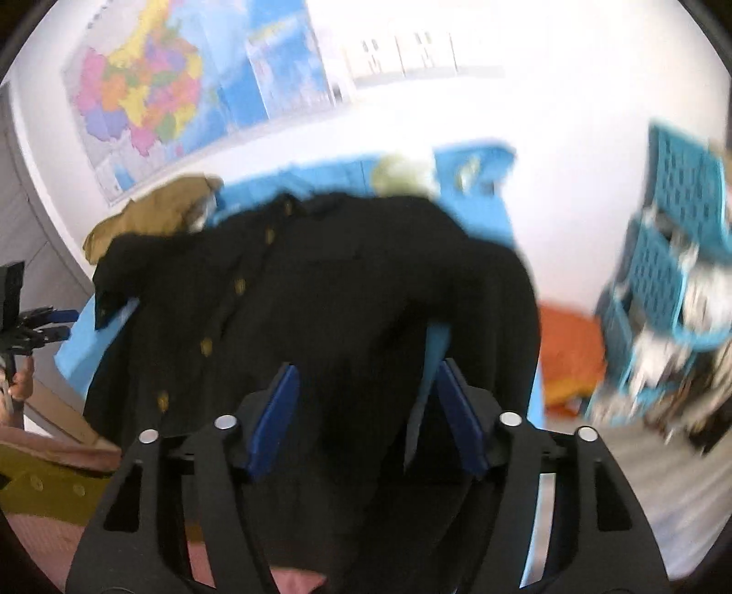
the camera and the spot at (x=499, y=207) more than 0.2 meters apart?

Yes

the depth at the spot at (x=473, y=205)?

0.368 meters

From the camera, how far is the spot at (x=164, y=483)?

0.047 meters

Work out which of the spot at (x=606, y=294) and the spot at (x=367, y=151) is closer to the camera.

The spot at (x=367, y=151)

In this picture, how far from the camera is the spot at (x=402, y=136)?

0.426 meters

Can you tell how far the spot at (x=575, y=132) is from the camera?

0.322 meters

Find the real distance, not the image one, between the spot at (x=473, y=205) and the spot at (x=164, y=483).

0.421 meters

